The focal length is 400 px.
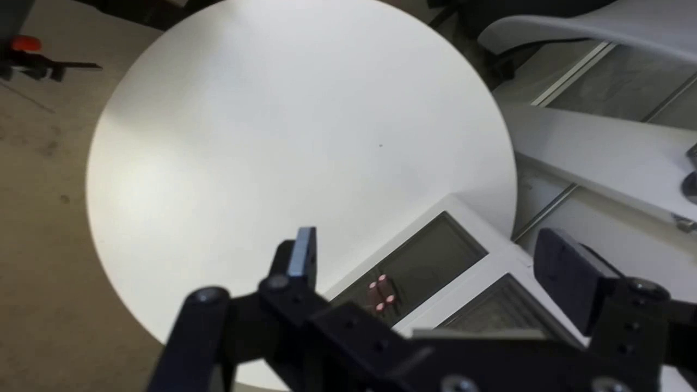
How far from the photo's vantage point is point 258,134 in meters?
0.79

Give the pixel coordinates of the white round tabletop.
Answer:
[305, 136]

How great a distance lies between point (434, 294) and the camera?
26.00 inches

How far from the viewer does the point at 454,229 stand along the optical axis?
2.436 feet

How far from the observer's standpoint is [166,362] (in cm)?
8.5

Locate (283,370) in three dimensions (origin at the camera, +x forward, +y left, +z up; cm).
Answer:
(11.2, 1.8, -4.9)

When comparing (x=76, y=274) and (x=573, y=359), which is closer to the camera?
(x=573, y=359)

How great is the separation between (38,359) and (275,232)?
169.7 centimetres

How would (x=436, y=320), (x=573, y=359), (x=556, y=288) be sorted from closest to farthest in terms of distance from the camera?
(x=573, y=359), (x=556, y=288), (x=436, y=320)

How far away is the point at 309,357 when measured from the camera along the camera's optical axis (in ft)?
0.32

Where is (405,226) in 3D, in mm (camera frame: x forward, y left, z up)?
(897, -128, -66)

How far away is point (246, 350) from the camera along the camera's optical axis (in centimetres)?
11.1

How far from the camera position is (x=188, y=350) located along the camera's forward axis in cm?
8.8

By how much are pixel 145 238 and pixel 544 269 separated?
84.2 cm

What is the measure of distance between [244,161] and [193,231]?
18.7 cm

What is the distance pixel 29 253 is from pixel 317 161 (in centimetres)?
151.9

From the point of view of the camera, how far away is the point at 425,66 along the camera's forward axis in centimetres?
79.4

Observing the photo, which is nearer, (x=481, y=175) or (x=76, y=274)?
(x=481, y=175)
